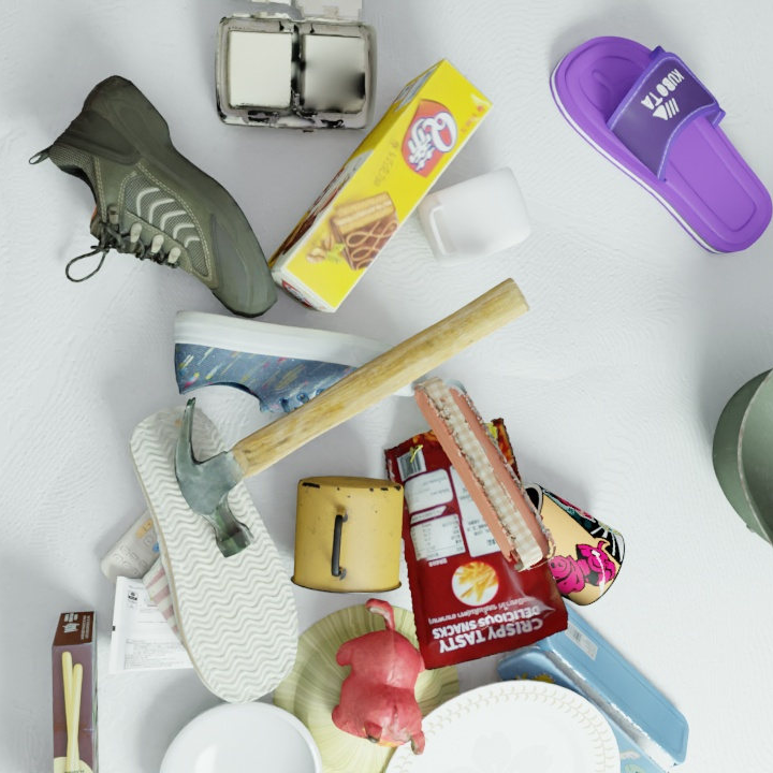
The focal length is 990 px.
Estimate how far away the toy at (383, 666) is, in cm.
87.0
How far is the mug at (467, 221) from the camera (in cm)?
89.5
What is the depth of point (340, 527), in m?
0.831
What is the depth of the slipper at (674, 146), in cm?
94.9
